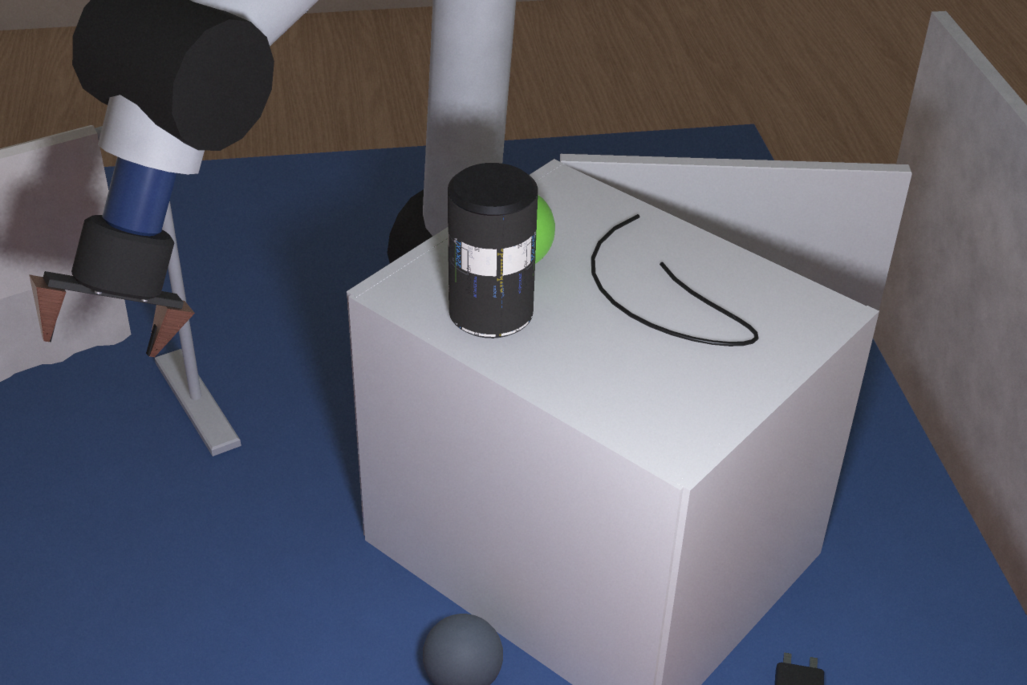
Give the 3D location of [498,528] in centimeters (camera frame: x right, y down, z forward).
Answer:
(-1.2, 15.1, 113.3)

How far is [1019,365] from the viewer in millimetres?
1676

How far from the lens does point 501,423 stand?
3.469 feet

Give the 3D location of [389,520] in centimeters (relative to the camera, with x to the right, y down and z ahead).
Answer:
(-11.0, 15.9, 124.6)

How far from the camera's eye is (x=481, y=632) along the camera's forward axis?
3.731ft

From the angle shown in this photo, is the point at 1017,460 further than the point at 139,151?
Yes

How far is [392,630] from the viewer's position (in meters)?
1.216

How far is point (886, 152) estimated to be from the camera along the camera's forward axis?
3433 mm

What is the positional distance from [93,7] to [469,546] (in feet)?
1.707

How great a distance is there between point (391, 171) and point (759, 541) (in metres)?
0.824

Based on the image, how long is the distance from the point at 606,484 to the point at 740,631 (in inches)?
10.83

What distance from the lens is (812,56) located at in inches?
149.68

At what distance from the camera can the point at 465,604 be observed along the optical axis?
1.229 metres

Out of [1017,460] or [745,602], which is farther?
[1017,460]

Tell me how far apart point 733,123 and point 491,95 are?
7.743ft

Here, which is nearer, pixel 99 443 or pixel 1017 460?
pixel 99 443

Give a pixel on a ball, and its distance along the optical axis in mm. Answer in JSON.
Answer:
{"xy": [463, 651], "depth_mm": 1125}

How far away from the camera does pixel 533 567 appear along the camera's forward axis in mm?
1126
